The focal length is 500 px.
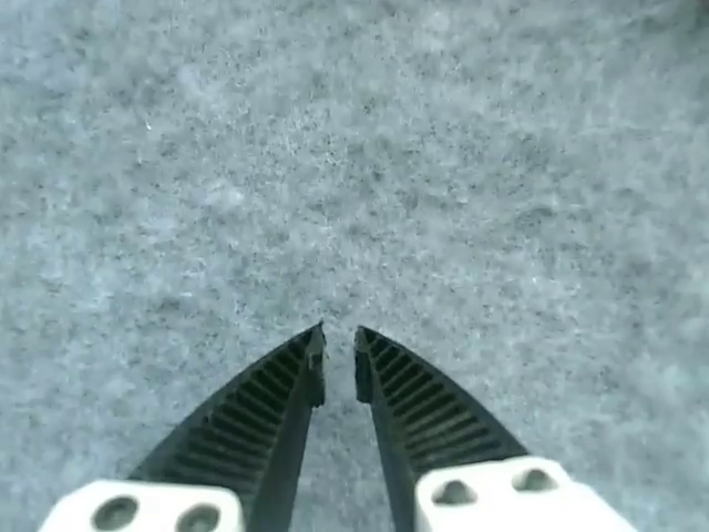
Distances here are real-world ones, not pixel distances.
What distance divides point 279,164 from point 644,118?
97 mm

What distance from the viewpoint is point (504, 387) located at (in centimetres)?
13.0

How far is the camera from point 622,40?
0.13 metres

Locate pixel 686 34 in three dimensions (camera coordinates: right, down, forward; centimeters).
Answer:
(8.7, -6.1, 13.1)

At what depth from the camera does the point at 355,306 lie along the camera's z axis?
0.13 m

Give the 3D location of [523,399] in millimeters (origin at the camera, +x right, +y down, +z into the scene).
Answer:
(43, 34, 129)

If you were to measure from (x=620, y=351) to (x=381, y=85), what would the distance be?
9.4 cm

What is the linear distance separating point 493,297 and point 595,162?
44 mm

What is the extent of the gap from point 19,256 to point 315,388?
9.5cm

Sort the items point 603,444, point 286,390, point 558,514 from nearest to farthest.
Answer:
1. point 558,514
2. point 286,390
3. point 603,444

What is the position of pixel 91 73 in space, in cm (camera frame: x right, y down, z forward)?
(-7.5, -5.5, 14.3)

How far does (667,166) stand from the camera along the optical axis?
0.13 meters

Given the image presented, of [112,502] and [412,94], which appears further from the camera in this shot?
[412,94]

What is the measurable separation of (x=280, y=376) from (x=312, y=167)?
0.190 feet

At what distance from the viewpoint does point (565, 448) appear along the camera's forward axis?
12.8 centimetres

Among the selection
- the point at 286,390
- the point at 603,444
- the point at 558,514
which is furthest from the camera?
the point at 603,444

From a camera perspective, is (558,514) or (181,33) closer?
(558,514)

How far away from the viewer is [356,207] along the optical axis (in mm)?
135

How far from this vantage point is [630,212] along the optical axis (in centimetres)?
13.0

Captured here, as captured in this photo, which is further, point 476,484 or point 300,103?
point 300,103

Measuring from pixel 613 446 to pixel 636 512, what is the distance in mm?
17

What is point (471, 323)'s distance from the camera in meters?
0.13

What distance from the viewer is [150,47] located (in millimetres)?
142
